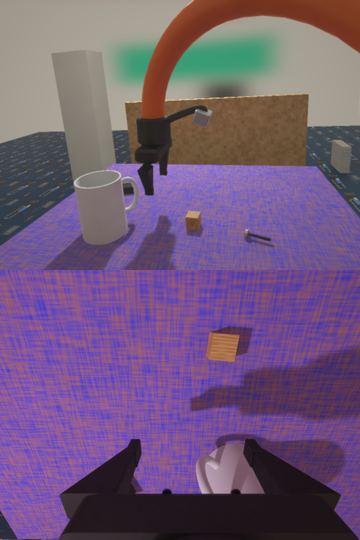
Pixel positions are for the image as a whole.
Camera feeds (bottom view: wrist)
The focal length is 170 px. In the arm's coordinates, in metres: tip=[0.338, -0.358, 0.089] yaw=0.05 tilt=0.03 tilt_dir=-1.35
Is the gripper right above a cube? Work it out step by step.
Cube: at (222, 346)
Where the gripper would land: (188, 411)
Gap right in the picture ≈ 0.029 m
Gap up in the picture ≈ 0.079 m
Picture right, in the arm's axes = (cos(yaw), sin(yaw)) = (cos(0.05), sin(0.05)) = (0.999, 0.050)
Picture up, in the arm's axes = (-sin(yaw), cos(yaw)) = (-0.050, 0.999)
Move = gap right × picture right + gap up × picture up = 0.029 × (0.999, 0.050) + 0.079 × (-0.050, 0.999) = (0.025, 0.080) m
Target = tip + move = (0.338, -0.358) + (0.025, 0.080) = (0.363, -0.278) m
Length of the move = √(0.025² + 0.080²) = 0.084 m
Lined up (within 0.02 m)? 0.084 ≥ 0.02, so no
